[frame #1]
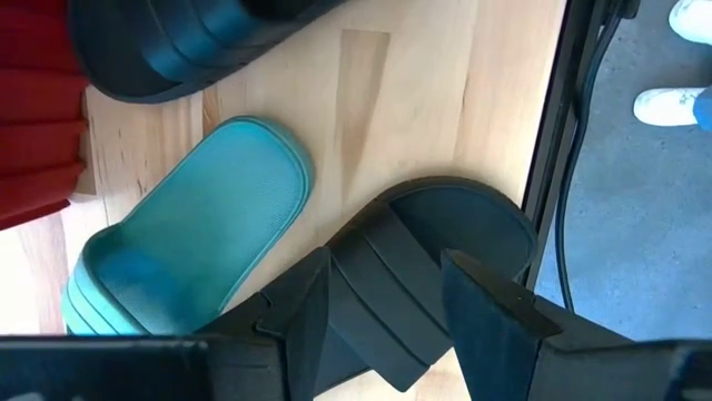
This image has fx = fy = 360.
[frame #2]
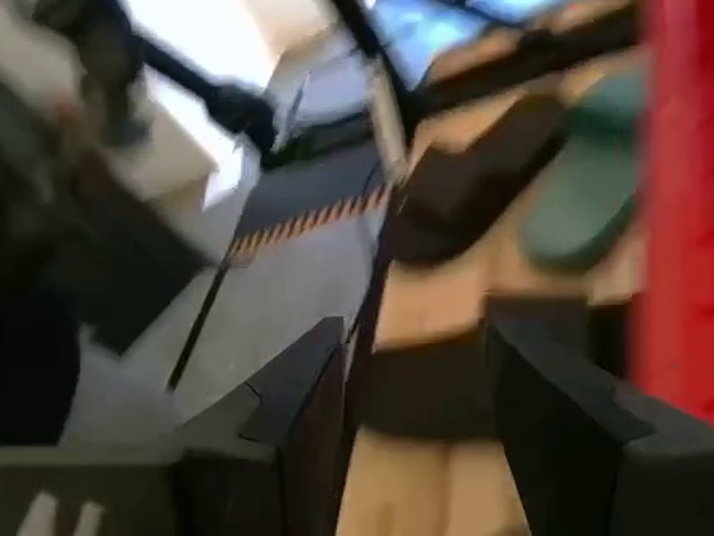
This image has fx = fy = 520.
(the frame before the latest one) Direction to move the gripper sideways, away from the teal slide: right.
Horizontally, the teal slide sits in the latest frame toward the right.
